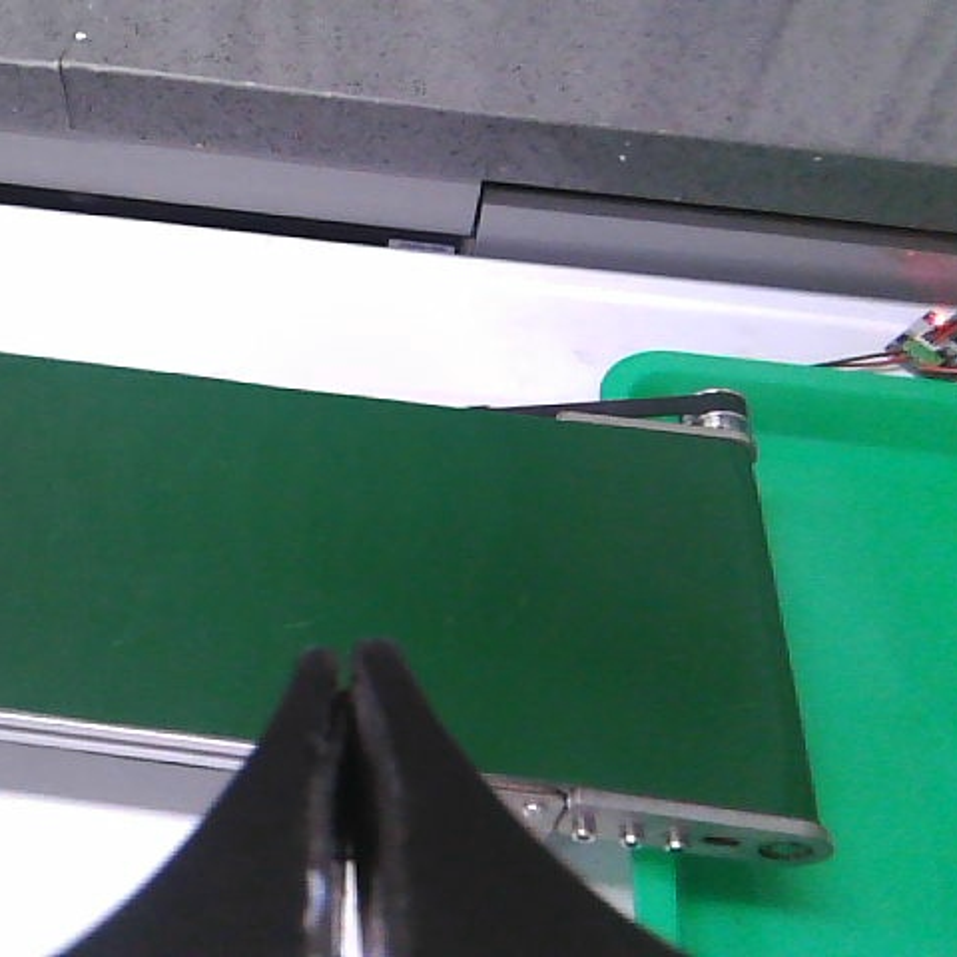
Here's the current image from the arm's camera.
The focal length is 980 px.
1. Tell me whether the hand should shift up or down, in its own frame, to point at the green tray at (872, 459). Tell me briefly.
The gripper should go down.
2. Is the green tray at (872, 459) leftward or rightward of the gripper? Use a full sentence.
In this image, the green tray at (872, 459) sits on the gripper's right.
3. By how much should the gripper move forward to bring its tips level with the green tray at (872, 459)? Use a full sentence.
The axial distance from the jaws to the green tray at (872, 459) is 35.3 centimetres.
